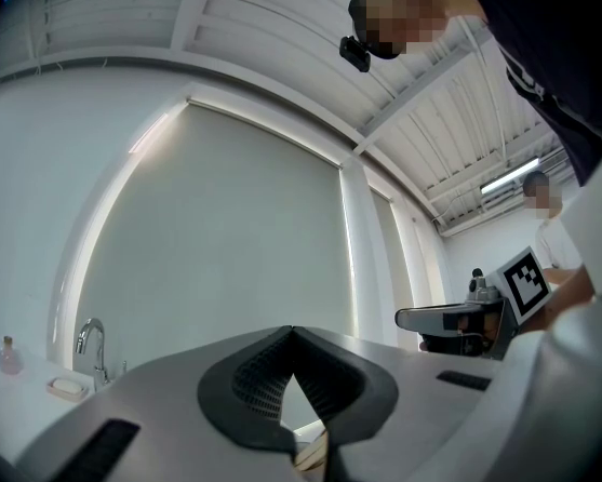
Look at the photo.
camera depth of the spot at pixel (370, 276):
1162mm
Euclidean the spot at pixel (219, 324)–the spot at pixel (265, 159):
1137mm
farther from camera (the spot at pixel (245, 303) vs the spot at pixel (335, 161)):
The spot at pixel (335, 161)
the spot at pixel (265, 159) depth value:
1159mm
